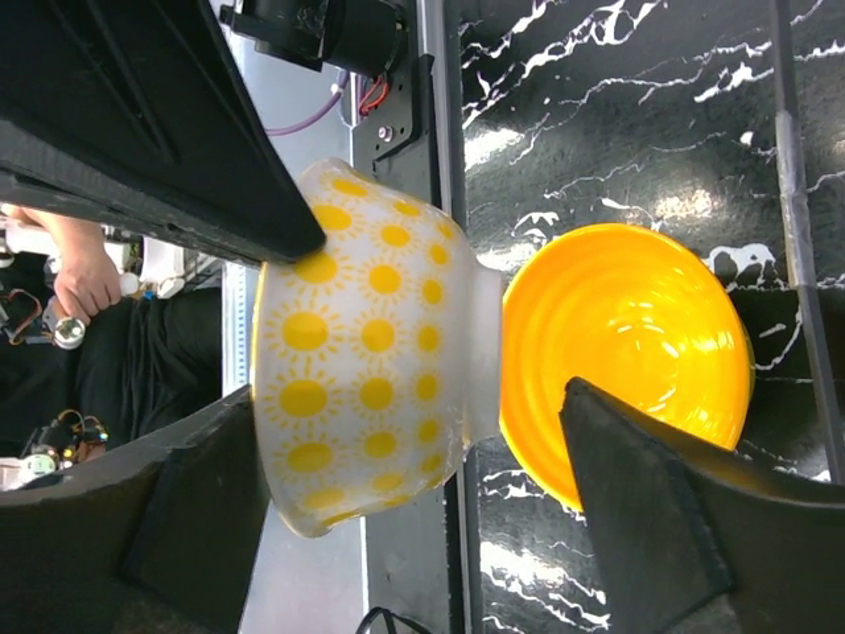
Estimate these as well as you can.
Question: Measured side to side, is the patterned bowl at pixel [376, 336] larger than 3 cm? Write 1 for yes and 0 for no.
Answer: 1

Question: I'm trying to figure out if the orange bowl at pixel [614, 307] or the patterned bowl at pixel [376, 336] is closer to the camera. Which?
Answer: The patterned bowl

